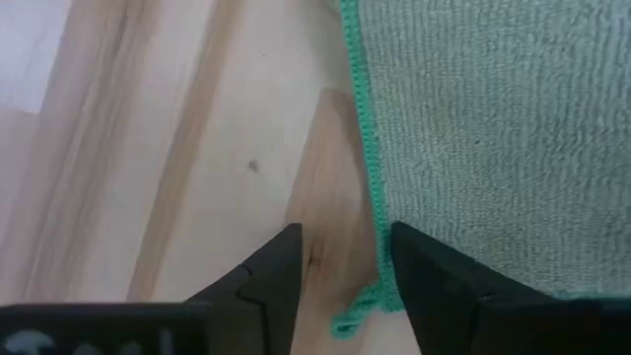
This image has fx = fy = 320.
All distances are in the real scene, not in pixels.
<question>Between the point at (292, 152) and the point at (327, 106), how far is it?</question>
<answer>roughly 0.8 inches</answer>
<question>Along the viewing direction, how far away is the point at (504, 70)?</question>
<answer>roughly 4.0 inches</answer>
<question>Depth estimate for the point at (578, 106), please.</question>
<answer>roughly 4.0 inches</answer>
